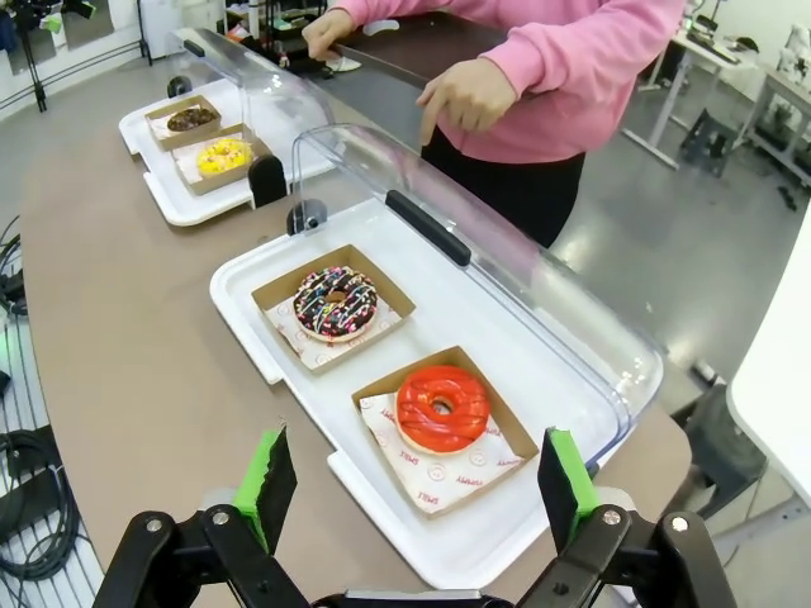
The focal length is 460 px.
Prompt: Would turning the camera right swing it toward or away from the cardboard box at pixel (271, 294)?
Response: Away from

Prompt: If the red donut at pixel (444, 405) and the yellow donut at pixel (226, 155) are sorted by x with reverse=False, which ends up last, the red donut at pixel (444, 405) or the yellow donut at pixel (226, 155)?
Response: The red donut

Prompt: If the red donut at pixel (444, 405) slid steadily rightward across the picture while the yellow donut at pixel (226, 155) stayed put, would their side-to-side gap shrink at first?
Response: No

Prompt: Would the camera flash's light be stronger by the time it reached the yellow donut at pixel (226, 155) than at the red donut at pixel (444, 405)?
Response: No

